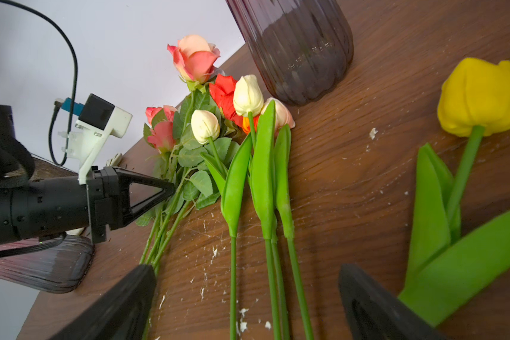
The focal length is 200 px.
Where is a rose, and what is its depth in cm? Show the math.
Location: (196, 55)
Edges: (176, 68), (217, 48)
Apparent size = sqrt((217 - 176)^2 + (68 - 48)^2) = 46 px
True size: about 6.6 cm
Depth = focal length * true size / apparent size = 200 * 6.6 / 46 = 28.7 cm
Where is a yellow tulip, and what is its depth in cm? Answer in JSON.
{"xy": [469, 97], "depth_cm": 11.6}
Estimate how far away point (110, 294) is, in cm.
7.0
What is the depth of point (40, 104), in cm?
59.7
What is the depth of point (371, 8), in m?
0.248
